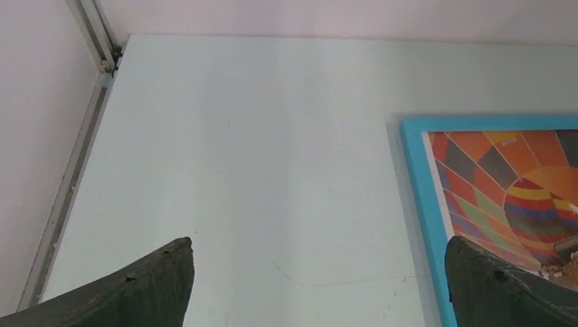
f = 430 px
How much distance separates the camera from the surface at (371, 61)?
A. 915 millimeters B. 647 millimeters C. 1295 millimeters D. 1831 millimeters
-> B. 647 millimeters
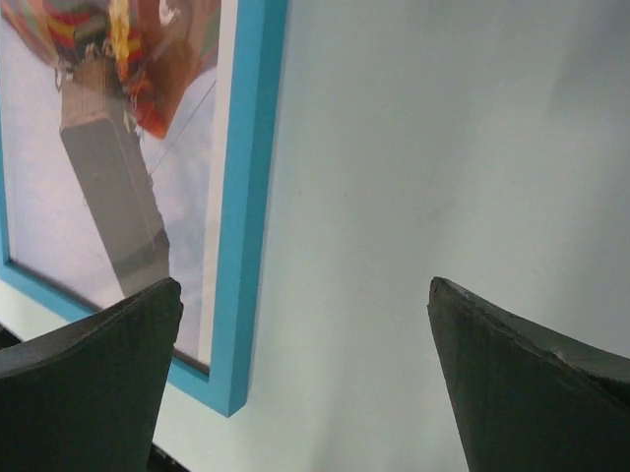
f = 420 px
How much distance separates the camera from the surface at (461, 100)?
A. 198 millimeters B. 390 millimeters C. 767 millimeters
-> A. 198 millimeters
